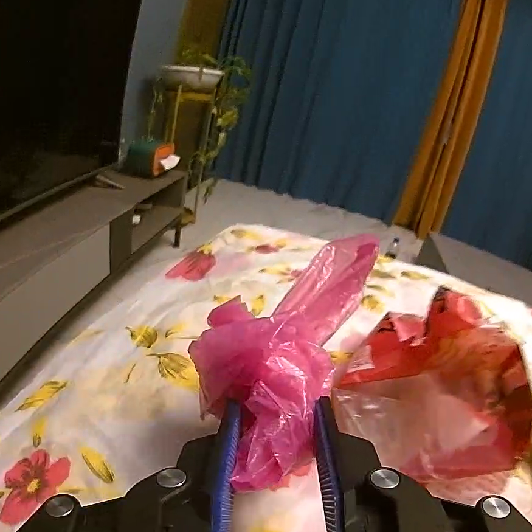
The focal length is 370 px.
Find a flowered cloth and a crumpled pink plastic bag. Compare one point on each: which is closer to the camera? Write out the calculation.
Flowered cloth: pixel (100, 369), depth ≈ 19.9 cm
Crumpled pink plastic bag: pixel (276, 369), depth ≈ 11.2 cm
Comparison: 11.2 < 19.9
Closer to the camera: crumpled pink plastic bag
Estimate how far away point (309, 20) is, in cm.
203.1
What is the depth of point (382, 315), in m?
0.275
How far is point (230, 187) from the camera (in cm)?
271.2
